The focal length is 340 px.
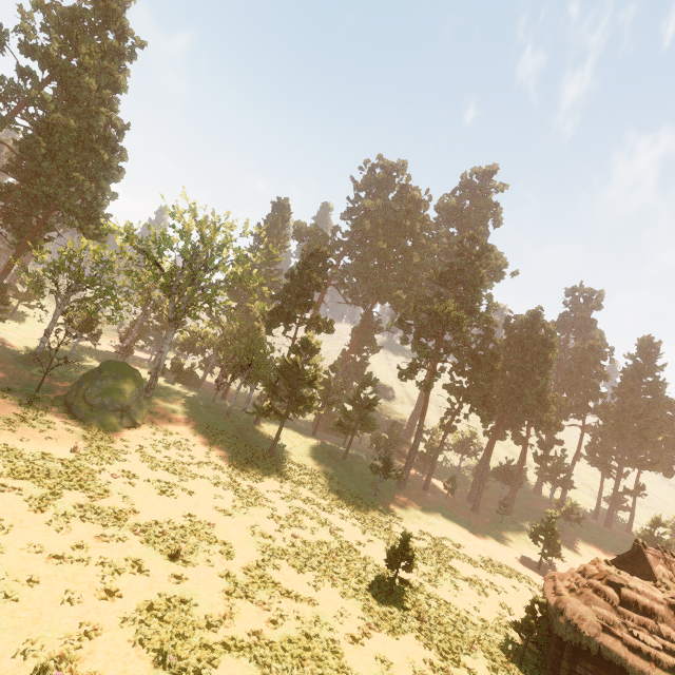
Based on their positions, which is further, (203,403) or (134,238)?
(203,403)

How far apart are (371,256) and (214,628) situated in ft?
185

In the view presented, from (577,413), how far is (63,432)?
6704 centimetres

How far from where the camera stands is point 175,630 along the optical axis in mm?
11805

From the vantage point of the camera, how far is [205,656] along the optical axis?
35.9ft

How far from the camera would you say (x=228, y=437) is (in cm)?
3606

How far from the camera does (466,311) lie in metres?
46.7

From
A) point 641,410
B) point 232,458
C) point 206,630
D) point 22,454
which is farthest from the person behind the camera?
point 641,410

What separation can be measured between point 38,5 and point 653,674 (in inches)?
2732

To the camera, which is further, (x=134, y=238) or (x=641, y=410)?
(x=641, y=410)

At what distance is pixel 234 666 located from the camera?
36.1 ft

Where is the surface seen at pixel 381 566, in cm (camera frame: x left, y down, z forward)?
(-293, 1534, 2256)

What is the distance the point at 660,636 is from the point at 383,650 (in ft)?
42.4

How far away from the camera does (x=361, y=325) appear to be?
62031mm

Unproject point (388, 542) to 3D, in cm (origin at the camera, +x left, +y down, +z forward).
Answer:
(-413, 1654, 2722)

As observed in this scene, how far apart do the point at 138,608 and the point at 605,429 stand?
67.5m

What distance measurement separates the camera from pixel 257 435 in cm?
3997

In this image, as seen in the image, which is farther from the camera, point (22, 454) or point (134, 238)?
point (134, 238)

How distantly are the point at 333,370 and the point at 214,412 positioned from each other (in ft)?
61.7

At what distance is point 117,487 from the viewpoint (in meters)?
19.7

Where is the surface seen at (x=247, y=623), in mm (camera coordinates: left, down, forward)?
(3595, 11414, 13453)

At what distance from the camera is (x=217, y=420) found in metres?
38.3

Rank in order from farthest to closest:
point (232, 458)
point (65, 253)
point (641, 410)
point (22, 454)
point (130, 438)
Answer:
point (641, 410)
point (65, 253)
point (232, 458)
point (130, 438)
point (22, 454)
